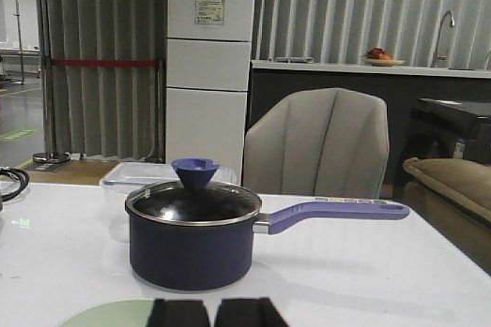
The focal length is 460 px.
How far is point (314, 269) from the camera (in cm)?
62.3
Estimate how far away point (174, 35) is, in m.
3.197
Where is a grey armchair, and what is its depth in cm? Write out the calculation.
Location: (320, 144)
Edges: (245, 138), (388, 145)
Size in the image = √((388 − 245)² + (145 − 138)²) = 143 px
Physical size ≈ 46.0 cm
Distance from the camera = focal length × physical size / size in the image = 460 × 46.0 / 143 = 148.0 cm
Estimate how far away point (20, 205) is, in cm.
80.7
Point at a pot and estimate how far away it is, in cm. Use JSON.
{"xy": [194, 226], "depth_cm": 50.9}
